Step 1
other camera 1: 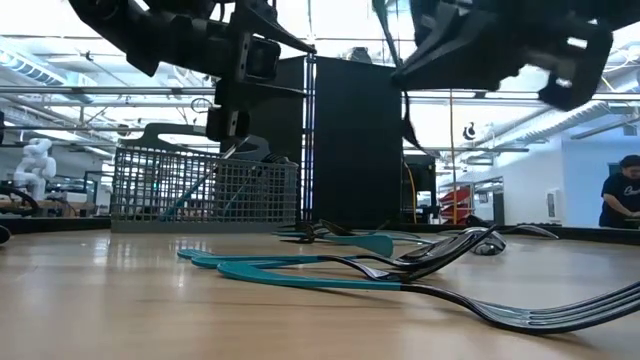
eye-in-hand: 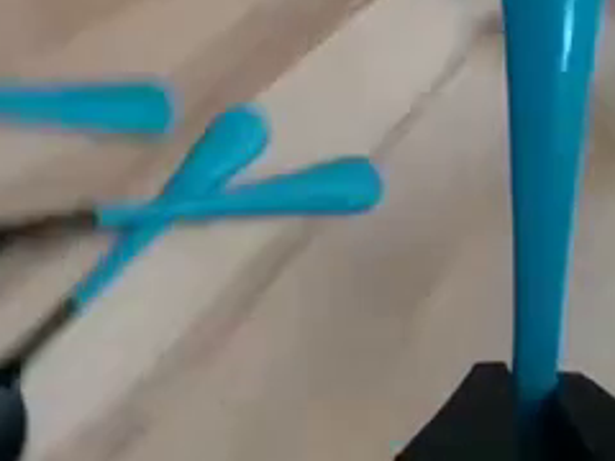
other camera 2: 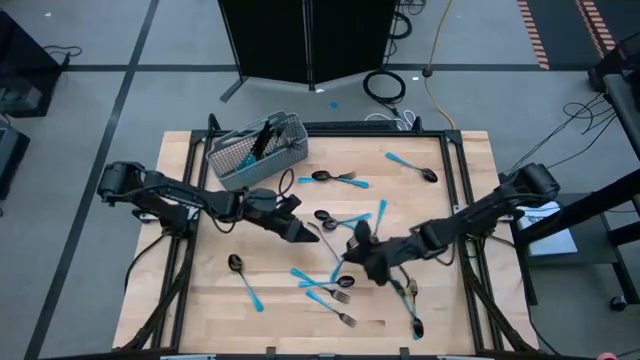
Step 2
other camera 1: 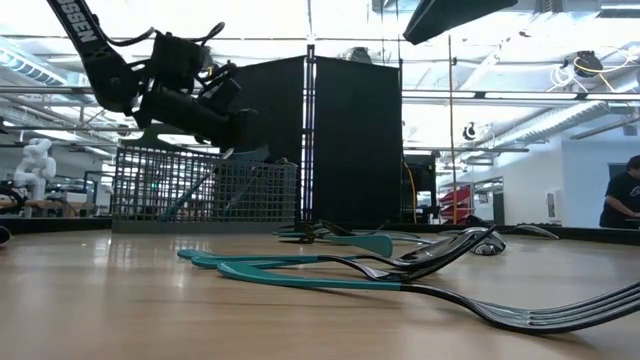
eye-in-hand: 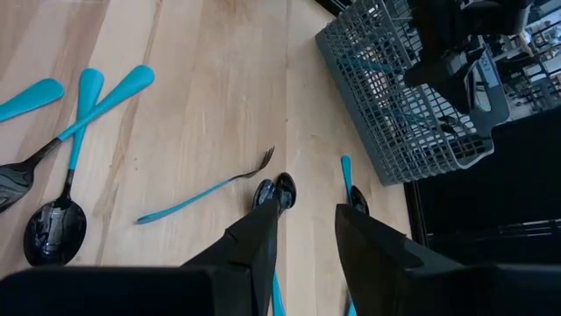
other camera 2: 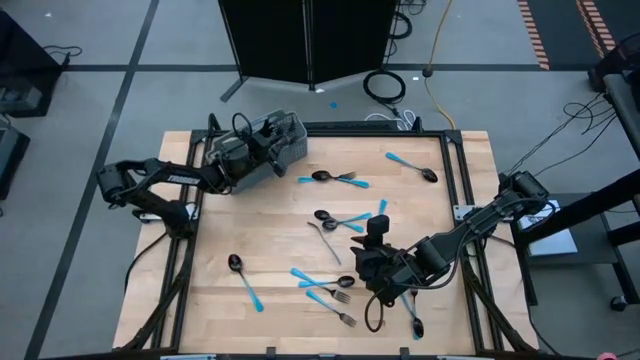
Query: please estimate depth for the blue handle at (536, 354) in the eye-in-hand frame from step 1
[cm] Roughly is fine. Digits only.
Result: 10
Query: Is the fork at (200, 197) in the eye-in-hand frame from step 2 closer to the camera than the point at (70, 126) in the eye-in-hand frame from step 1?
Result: nope
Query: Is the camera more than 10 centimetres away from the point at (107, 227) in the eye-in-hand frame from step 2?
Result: yep
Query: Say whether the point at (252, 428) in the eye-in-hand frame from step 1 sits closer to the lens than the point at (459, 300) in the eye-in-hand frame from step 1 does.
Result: yep
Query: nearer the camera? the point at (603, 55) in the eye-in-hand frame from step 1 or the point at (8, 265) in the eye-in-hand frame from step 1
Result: point at (8, 265) in the eye-in-hand frame from step 1
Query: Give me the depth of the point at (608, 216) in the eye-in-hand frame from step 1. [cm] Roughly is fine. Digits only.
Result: 40
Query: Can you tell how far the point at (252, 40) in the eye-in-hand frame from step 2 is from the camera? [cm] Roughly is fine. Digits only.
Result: 41
